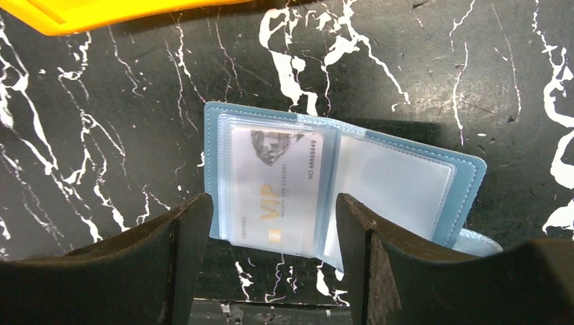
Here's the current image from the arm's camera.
object width the slick credit card: 0.06 meters
